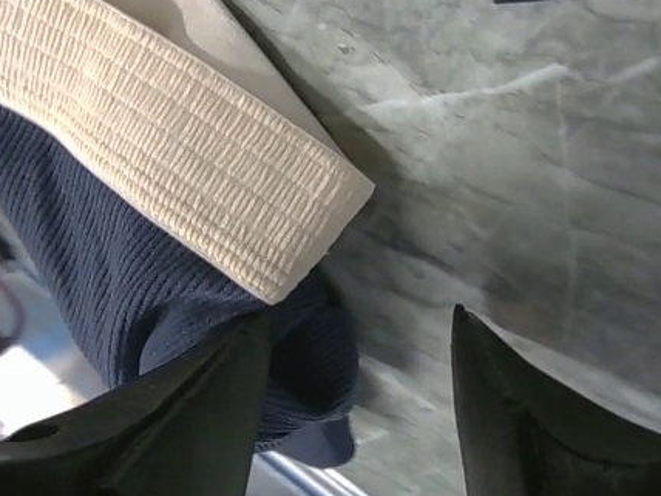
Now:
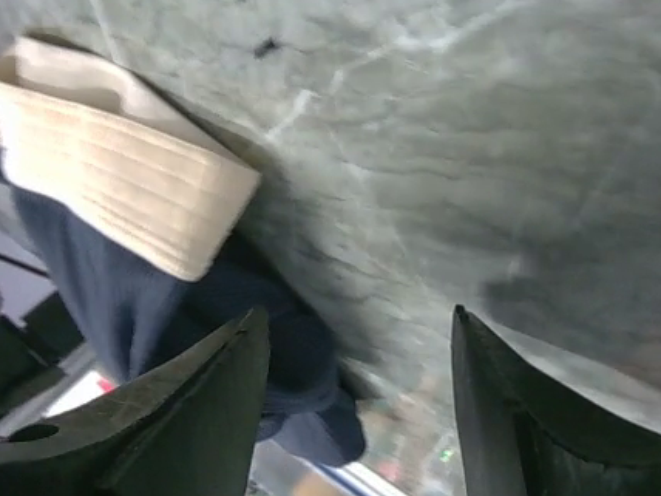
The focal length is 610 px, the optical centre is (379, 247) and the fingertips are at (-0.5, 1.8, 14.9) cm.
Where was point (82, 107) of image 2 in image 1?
[115, 11]
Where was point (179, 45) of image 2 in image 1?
out of view
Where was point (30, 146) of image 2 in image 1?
[0, 33]
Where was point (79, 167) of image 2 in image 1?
[97, 97]
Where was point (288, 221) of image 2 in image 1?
[378, 200]
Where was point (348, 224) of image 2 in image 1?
[492, 230]
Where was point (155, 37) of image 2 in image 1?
out of view
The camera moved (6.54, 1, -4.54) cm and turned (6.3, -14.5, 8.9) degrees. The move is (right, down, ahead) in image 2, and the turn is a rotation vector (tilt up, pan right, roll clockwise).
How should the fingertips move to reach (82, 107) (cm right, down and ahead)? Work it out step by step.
Same point in image 1: (115, 11)
Lens distortion: small
Without the rotation = (115, 11) rotated by (-6.3, 14.5, -8.9) degrees = (264, 127)
Shift in x = 264 - 82 = 182 px
Pixels from centre = 264 - 379 = -115 px
Depth = (focal length * move right - pixels from centre * move ahead) / shift = (610 * 6.54 - (-115) * (-4.54)) / 182 = (3989.4 - 522.1) / 182 = 3467.3 / 182 = 19.1 cm
Right of the camera = (x - centre x) * depth / focal length = (82 - 379) * 19.1 / 610 = -9.3 cm
Down from the camera = (y - centre y) * depth / focal length = (107 - 247) * 19.1 / 610 = -4.4 cm
Offset = (right, down, depth) - fingertips = (-9.3, -4.4, 19.1) - (-0.5, 1.8, 14.9) = (-8.8, -6.2, 4.2) cm
Between the fingers? no
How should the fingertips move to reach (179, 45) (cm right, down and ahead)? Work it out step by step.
Same point in image 1: out of view, so can't triangulate
Estimated depth: about 16.0 cm
Right of the camera = (x - centre x) * depth / focal length = (179 - 379) * 16.0 / 610 = -5.2 cm
Down from the camera = (y - centre y) * depth / focal length = (45 - 247) * 16.0 / 610 = -5.3 cm
Offset = (right, down, depth) - fingertips = (-5.2, -5.3, 16.0) - (-0.5, 1.8, 14.9) = (-4.7, -7.1, 1.1) cm
Between the fingers? no
